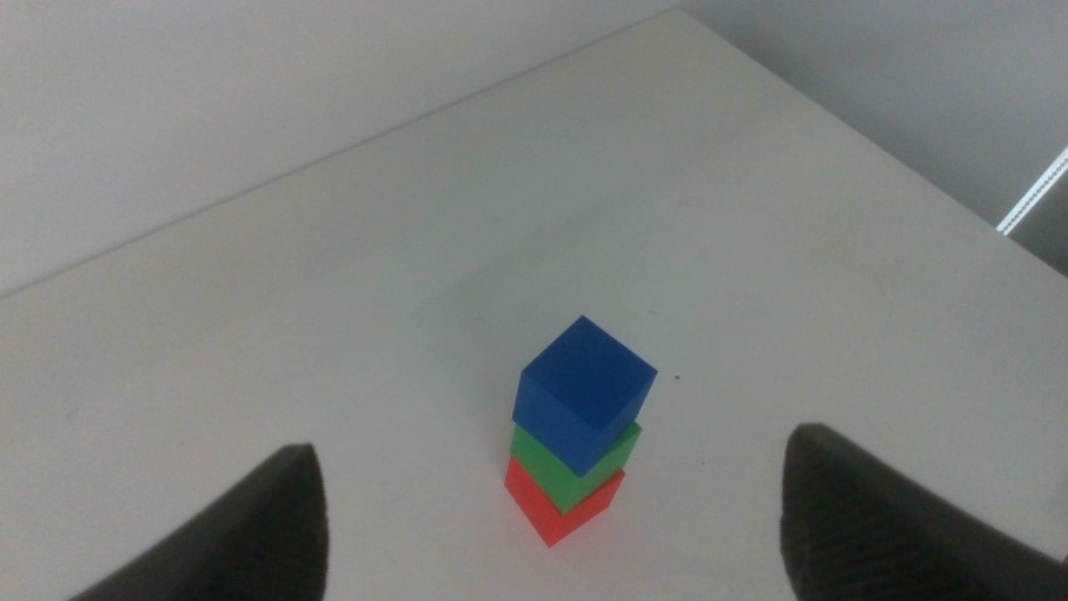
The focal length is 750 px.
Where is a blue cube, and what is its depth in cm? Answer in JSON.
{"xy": [588, 378], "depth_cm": 36.8}
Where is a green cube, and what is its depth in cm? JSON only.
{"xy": [564, 486], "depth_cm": 40.4}
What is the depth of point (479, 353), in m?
0.56
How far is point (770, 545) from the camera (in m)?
0.48
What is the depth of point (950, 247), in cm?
67.4
